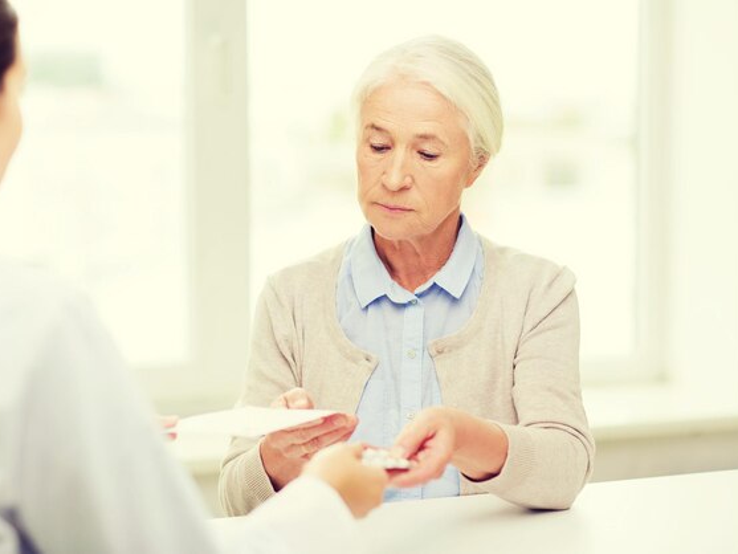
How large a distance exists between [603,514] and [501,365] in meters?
0.32

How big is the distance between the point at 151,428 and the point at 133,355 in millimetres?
1961

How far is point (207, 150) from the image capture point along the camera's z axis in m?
2.69

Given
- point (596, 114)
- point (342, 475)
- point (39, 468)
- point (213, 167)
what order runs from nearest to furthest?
1. point (39, 468)
2. point (342, 475)
3. point (213, 167)
4. point (596, 114)

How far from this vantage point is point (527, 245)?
10.3 feet

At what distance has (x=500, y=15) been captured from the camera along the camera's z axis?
302cm

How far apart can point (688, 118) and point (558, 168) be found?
396mm

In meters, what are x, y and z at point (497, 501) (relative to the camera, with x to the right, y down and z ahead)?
(0.20, 0.34, 1.66)

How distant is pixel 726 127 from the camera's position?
9.75 feet

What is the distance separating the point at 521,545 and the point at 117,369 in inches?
31.3

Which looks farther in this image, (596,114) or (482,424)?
(596,114)

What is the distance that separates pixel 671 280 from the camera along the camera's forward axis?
10.5 feet

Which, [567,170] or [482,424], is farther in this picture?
[567,170]

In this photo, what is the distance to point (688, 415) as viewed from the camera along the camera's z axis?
284 centimetres

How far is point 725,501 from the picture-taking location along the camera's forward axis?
5.54 ft

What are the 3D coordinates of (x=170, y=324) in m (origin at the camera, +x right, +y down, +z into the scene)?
(-0.51, 0.12, 2.79)

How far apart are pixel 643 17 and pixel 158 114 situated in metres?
1.45

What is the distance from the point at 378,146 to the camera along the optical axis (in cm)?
182

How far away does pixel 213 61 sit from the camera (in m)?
2.69

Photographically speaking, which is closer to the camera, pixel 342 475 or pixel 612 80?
pixel 342 475

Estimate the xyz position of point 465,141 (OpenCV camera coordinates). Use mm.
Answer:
(163, -229, 1825)

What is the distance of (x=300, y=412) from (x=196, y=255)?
1.33 m

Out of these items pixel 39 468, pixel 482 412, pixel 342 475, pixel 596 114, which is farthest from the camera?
pixel 596 114
